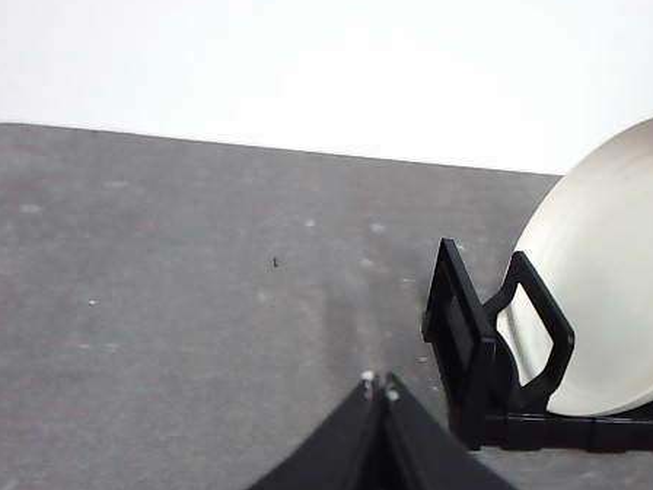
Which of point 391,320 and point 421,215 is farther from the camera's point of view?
point 421,215

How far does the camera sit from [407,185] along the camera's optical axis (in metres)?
0.76

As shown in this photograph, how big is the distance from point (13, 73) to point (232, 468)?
60.7 centimetres

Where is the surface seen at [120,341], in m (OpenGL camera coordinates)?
(-0.134, -0.064, -0.446)

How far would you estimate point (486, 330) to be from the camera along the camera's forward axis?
35.6cm

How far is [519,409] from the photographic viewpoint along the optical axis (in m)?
0.39

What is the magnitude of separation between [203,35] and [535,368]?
54.3 cm

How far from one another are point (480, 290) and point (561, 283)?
10.1 centimetres

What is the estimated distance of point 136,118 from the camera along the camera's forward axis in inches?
31.93

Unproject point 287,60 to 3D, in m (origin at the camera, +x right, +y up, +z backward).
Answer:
(-0.044, 0.215, -0.785)

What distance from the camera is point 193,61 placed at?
783 millimetres

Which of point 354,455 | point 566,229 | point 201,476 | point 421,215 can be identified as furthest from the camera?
point 421,215

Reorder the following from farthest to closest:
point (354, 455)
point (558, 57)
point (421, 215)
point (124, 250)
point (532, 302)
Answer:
point (558, 57), point (421, 215), point (124, 250), point (532, 302), point (354, 455)

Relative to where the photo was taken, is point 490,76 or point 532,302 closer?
point 532,302

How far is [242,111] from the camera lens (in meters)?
0.81

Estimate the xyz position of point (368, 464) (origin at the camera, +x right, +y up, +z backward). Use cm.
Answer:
(0.7, -3.4, -10.3)

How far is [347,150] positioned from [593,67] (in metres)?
0.32

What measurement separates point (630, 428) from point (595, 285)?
0.318 ft

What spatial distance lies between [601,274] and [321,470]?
0.39 m

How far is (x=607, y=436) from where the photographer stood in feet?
1.28

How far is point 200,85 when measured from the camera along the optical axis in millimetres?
795

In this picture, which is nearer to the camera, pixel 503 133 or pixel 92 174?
pixel 92 174

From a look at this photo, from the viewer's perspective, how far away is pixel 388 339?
1.575 feet
